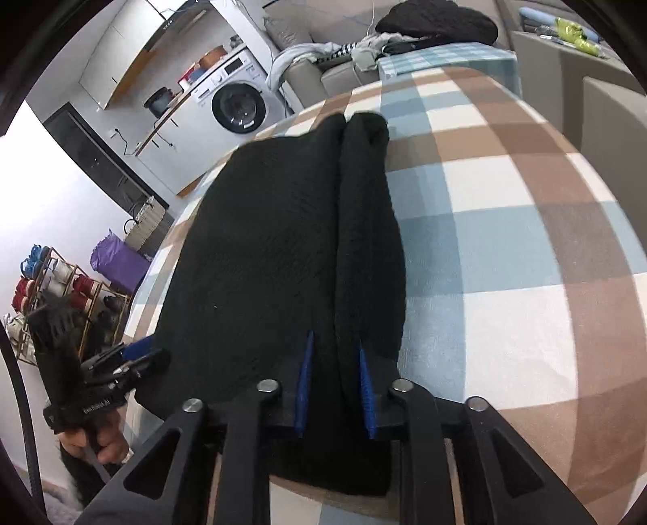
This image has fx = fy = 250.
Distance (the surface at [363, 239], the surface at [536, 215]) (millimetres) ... 119
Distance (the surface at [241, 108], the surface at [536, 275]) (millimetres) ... 2202
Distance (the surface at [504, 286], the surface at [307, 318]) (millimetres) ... 109
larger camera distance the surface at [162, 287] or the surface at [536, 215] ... surface at [162, 287]
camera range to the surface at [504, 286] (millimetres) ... 112
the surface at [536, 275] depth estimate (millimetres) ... 103
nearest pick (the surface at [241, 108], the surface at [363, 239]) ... surface at [363, 239]
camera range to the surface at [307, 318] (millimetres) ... 128
